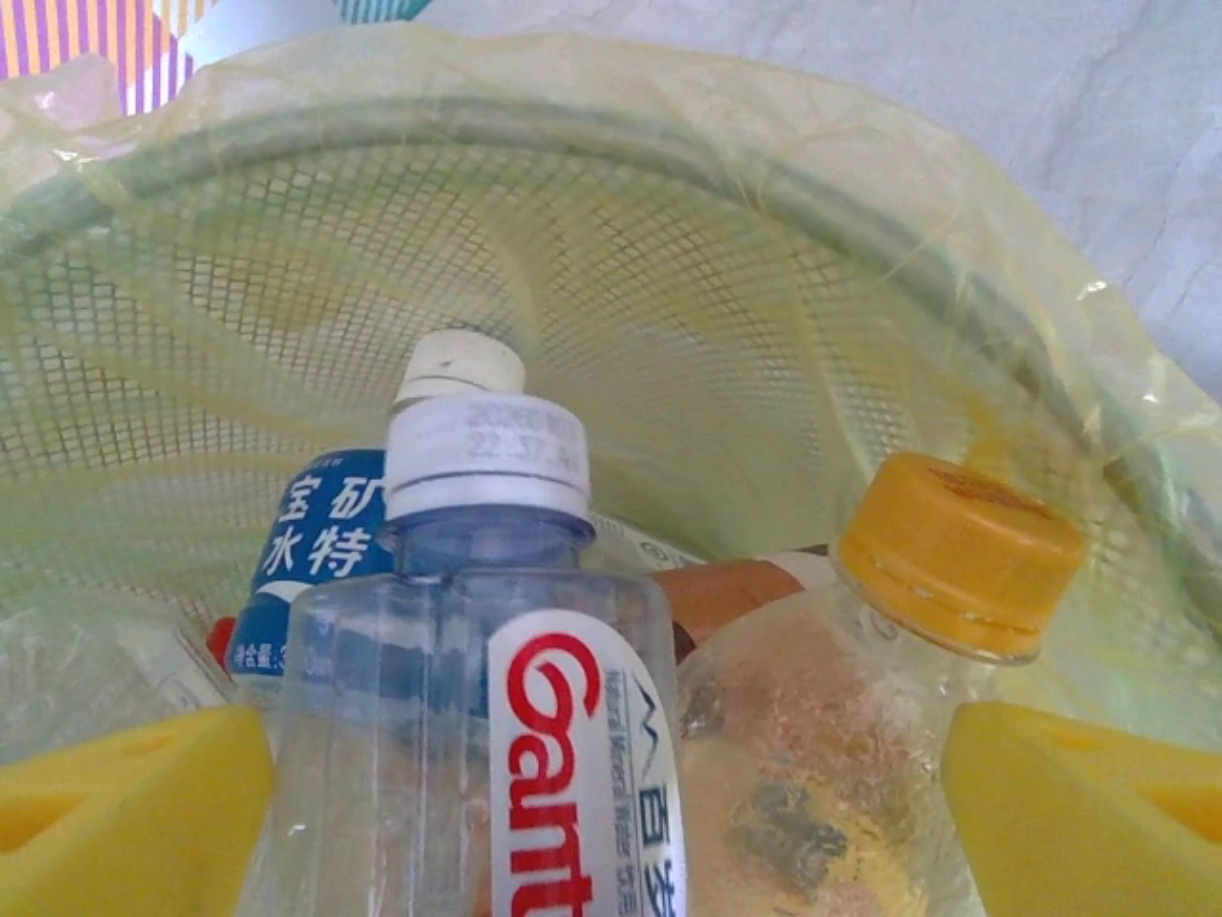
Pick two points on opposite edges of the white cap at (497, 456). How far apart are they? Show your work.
True span ≈ 3.0 cm
Edge pixels: (386, 455), (587, 457)
Span in pixels = √((587 − 386)² + (457 − 455)²) = 201 px
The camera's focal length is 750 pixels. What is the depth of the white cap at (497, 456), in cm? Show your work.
Distance from the camera = focal length × true span ÷ span in pixels = 750 × 3.0 ÷ 201 = 11.2 cm
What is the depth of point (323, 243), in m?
0.148
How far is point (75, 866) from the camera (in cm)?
6.1
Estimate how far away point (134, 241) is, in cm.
13.4
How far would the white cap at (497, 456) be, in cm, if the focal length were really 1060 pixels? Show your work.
Distance from the camera = focal length × true span ÷ span in pixels = 1060 × 3.0 ÷ 201 = 15.8 cm
